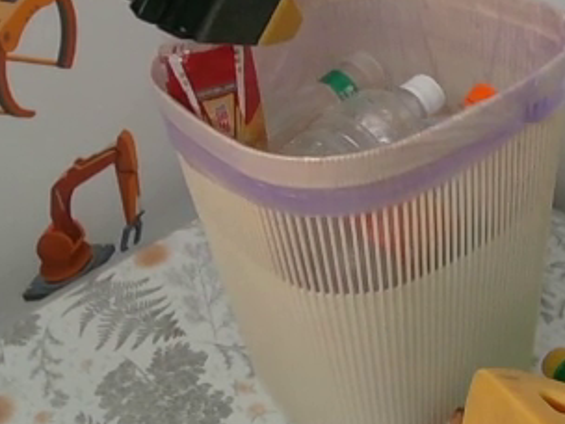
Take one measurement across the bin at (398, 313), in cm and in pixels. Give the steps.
True size ≈ 24.0 cm
Edge pixels: (222, 277), (559, 155)
Apparent size = √((559 − 222)² + (277 − 155)²) = 358 px
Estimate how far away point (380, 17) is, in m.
0.610
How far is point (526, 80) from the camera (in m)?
0.402
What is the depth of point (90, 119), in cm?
84.4
